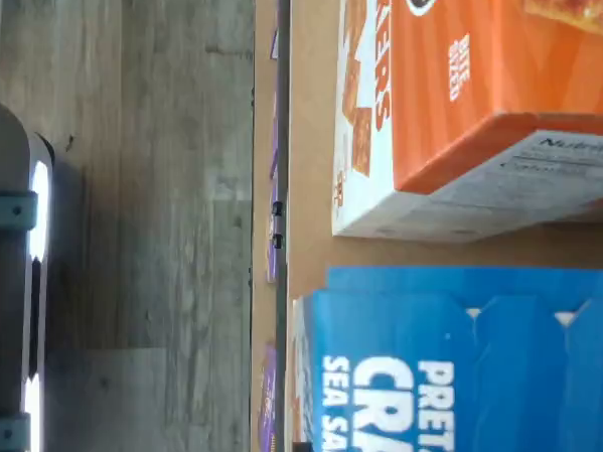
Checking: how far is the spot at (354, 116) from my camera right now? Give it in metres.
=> About 0.26 m
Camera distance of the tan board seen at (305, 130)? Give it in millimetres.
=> About 330 mm
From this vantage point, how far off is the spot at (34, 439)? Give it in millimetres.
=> About 660 mm
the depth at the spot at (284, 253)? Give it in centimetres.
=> About 34 cm
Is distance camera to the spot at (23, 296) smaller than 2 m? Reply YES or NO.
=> YES
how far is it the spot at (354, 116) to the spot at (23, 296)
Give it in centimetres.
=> About 54 cm
